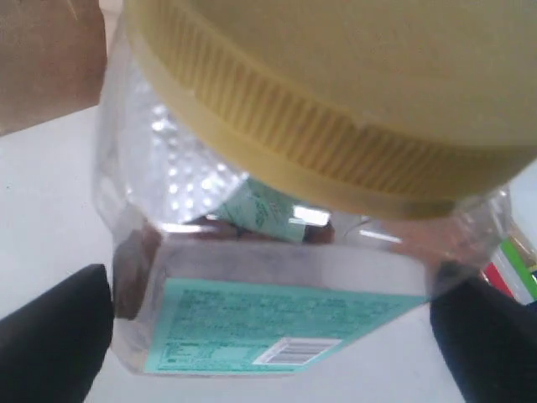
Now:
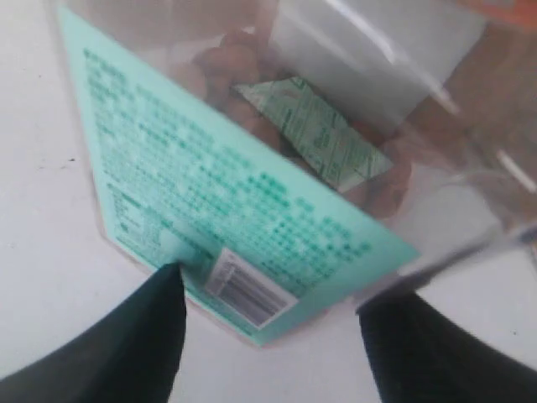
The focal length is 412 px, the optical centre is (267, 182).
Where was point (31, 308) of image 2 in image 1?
out of view
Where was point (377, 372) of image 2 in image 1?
on the gripper
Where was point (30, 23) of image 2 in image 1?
out of view
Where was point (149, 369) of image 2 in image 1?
on the gripper
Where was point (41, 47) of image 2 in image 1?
out of view
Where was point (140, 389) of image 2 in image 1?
on the gripper
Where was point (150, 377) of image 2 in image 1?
on the gripper
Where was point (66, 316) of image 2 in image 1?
out of view
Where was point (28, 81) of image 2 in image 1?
out of view
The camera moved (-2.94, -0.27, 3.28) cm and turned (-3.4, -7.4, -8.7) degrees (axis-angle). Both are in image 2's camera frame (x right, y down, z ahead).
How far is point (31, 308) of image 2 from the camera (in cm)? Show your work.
In image 1: out of view, so can't triangulate
Depth ≈ 14.1 cm
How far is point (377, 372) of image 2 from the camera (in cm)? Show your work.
In image 1: it moves with the camera, so can't triangulate
Depth ≈ 11.4 cm
